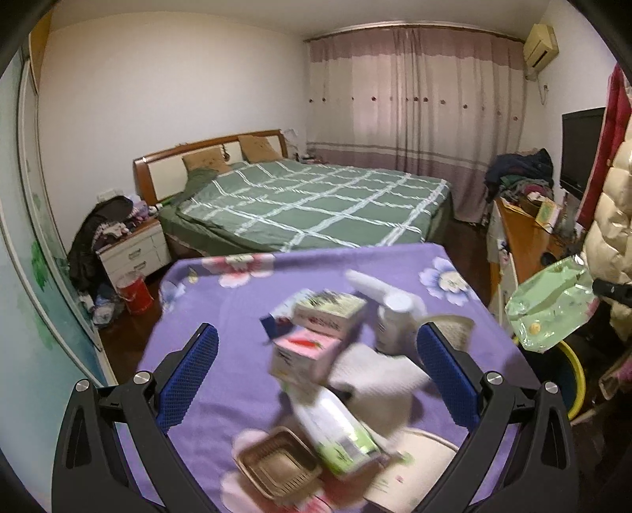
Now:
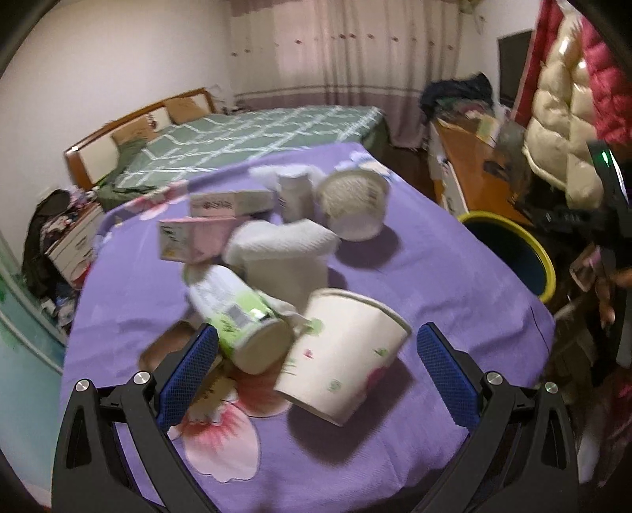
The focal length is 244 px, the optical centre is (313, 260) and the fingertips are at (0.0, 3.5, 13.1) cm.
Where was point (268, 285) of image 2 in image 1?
[367, 412]
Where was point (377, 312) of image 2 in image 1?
[450, 451]
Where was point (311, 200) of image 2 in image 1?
[407, 330]
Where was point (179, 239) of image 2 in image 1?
[294, 365]
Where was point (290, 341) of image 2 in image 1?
[381, 463]
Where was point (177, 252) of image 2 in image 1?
[290, 375]
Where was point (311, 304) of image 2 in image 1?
[403, 438]
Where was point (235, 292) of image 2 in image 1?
[346, 425]
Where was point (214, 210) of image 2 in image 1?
[320, 326]
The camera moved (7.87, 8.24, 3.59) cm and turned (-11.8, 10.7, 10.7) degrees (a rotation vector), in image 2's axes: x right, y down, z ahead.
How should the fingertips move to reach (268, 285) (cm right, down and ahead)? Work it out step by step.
Match in image 1: (367, 412)
Lens distortion: too large to triangulate
Depth ≈ 22.0 cm
Right of the camera = (x - centre x) × depth / focal length = (268 - 313) × 22.0 / 244 = -4.1 cm
Down from the camera = (y - centre y) × depth / focal length = (285 - 260) × 22.0 / 244 = 2.3 cm
Offset = (right, down, depth) - fingertips = (-4.1, 2.3, 22.0) - (0.0, 3.5, 13.1) = (-4.1, -1.2, 8.9) cm
Would closing now pinch that exact spot? no
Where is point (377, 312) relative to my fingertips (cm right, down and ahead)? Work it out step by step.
Match in image 1: (450, 451)
Lens distortion: too large to triangulate
Depth ≈ 16.1 cm
Right of the camera ≈ 4.5 cm
Down from the camera ≈ 3.6 cm
Offset = (right, down, depth) - fingertips = (4.5, 3.6, 16.1) - (0.0, 3.5, 13.1) = (4.5, 0.1, 3.0) cm
Would closing now pinch that exact spot? no
